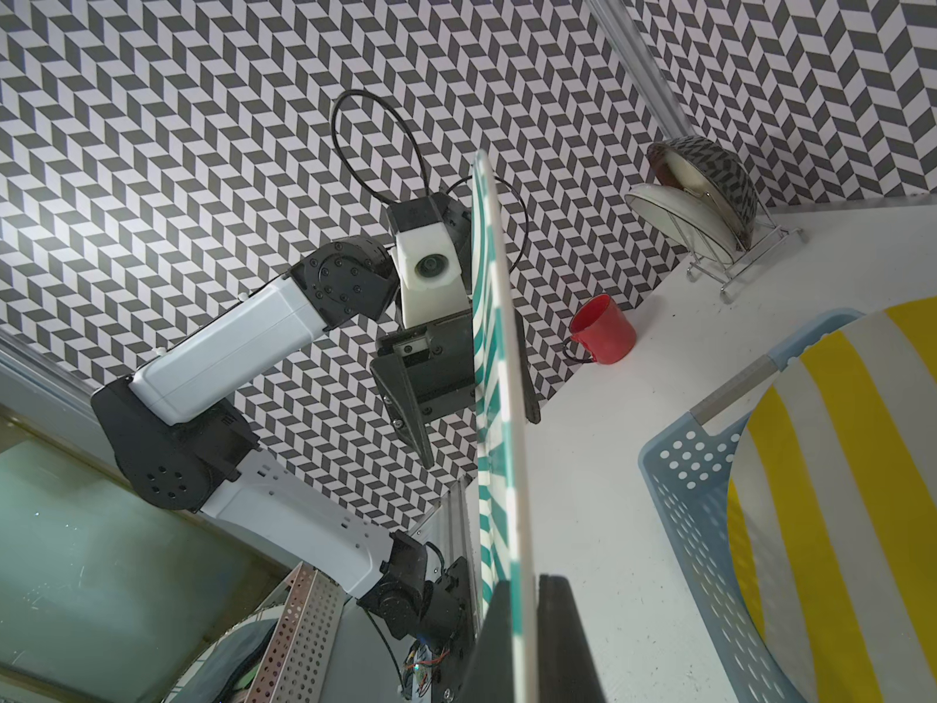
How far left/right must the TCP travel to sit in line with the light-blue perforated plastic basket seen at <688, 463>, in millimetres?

Right: 179 mm.

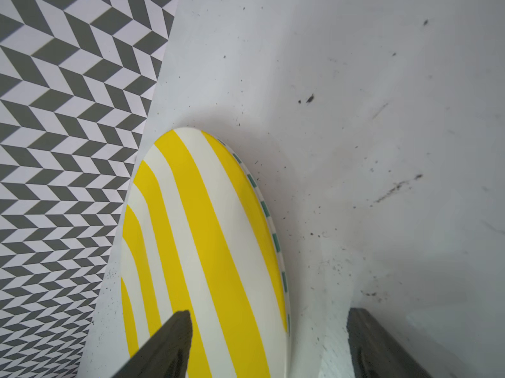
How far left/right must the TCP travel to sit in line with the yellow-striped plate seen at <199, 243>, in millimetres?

Left: 40 mm.

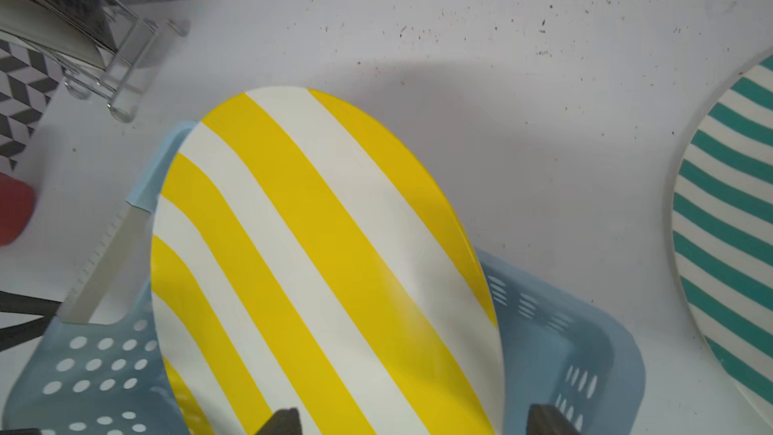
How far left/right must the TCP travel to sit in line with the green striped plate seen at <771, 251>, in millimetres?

Right: 204 mm.

